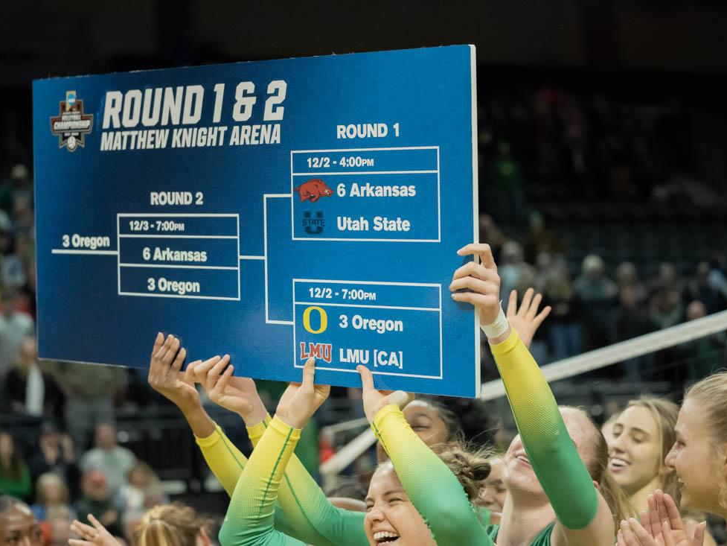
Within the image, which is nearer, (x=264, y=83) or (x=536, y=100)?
(x=264, y=83)

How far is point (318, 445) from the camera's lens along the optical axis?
6.80 metres

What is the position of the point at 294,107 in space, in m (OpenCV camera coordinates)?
(-0.16, -0.39, 2.71)

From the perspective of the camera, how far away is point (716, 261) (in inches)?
474

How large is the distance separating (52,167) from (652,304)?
8518 millimetres

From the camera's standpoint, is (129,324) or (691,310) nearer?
(129,324)

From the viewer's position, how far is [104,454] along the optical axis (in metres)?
7.60

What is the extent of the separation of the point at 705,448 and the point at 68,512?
495cm

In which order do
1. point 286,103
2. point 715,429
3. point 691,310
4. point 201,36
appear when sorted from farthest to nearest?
point 201,36
point 691,310
point 286,103
point 715,429

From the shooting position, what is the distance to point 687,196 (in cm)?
1497

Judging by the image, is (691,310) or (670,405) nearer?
(670,405)

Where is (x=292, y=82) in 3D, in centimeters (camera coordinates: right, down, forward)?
(-17, -45, 272)

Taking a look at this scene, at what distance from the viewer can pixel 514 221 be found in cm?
1329

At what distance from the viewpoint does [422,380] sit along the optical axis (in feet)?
8.09

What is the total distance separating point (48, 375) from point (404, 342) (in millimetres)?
6732

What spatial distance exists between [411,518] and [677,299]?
883 cm

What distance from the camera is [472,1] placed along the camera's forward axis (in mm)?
14317

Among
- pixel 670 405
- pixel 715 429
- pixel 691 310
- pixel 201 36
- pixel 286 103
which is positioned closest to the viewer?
pixel 715 429

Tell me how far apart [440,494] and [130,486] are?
5.12 metres

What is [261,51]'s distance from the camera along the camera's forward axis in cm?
1369

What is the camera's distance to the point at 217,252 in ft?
9.42

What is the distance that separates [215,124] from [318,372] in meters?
0.70

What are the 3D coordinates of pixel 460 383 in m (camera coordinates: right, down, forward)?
(0.20, 0.23, 2.41)
